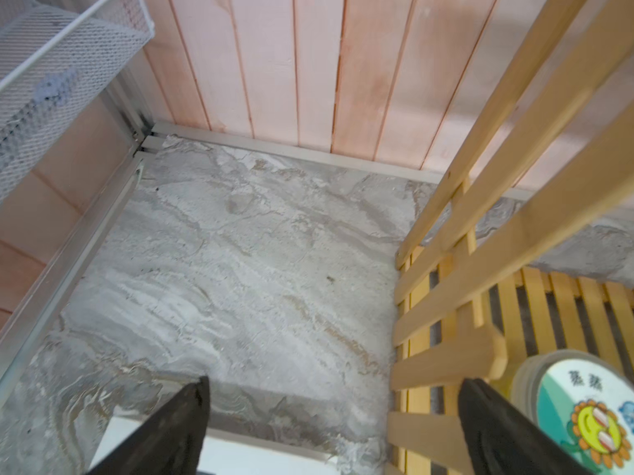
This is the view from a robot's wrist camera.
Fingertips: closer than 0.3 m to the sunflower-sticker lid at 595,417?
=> yes
